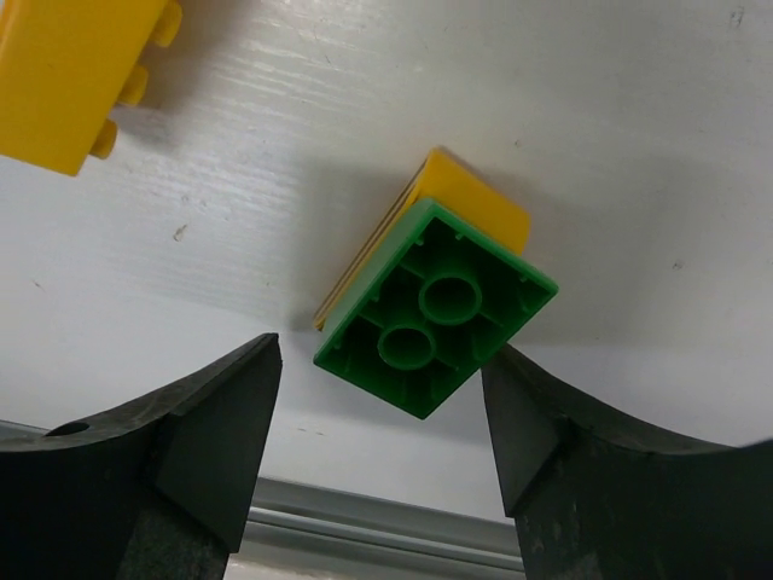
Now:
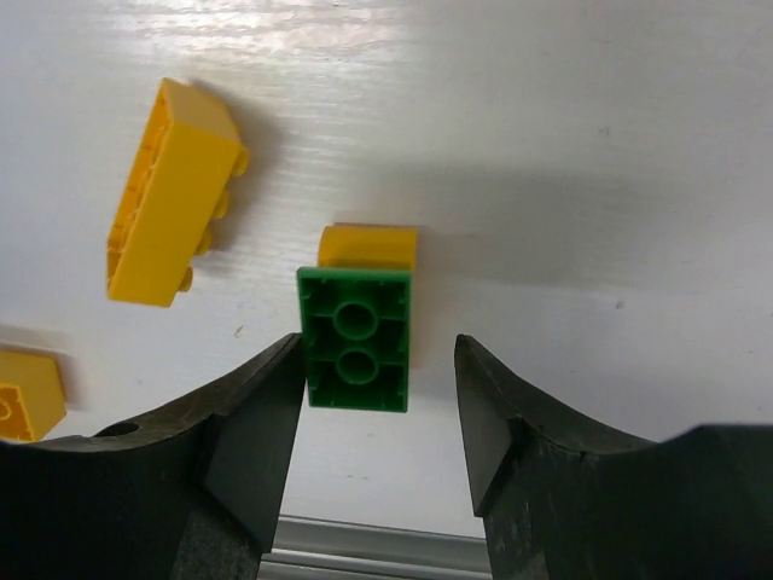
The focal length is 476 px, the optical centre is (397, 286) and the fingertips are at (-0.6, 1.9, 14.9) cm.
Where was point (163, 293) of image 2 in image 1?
[66, 154]
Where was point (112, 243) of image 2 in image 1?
out of view
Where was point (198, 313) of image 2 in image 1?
[121, 196]
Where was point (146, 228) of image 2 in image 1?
[34, 33]
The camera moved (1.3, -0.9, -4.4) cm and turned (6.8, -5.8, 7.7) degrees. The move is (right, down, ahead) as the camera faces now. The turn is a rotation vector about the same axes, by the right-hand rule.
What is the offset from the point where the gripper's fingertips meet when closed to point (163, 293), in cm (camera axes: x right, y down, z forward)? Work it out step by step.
Match in image 1: (66, 154)
Lens distortion: small
With the camera's turn undone = (66, 154) rotated by (-6.8, 5.8, -7.7) degrees = (129, 258)
Shift in y = 258 - 293 = -35 px
Pixels from centre = 258 - 286 = -28 px
Depth = (focal length * move down - pixels from centre * move ahead) / shift = (476 * (-0.9) - (-28) * (-4.4)) / (-35) = (-428.4 - 123.2) / (-35) = -551.6 / (-35) = 15.8 cm
Right of the camera = (x - centre x) * depth / focal length = (163 - 397) * 15.8 / 476 = -7.8 cm
Down from the camera = (y - centre y) * depth / focal length = (293 - 286) * 15.8 / 476 = 0.2 cm
From the fingertips = (right, down, depth) - fingertips = (-7.8, 0.2, 15.8) - (-0.6, 1.9, 14.9) = (-7.2, -1.7, 0.9) cm
Would the fingertips close on that exact spot? no
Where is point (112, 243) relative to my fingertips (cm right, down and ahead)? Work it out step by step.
Match in image 1: out of view, so can't triangulate
Depth by eye ~ 15.9 cm
Right of the camera = (x - centre x) * depth / focal length = (112 - 397) * 15.9 / 476 = -9.5 cm
Down from the camera = (y - centre y) * depth / focal length = (243 - 286) * 15.9 / 476 = -1.4 cm
From the fingertips = (right, down, depth) - fingertips = (-9.5, -1.4, 15.9) - (-0.6, 1.9, 14.9) = (-8.9, -3.3, 1.0) cm
Would the fingertips close on that exact spot? no
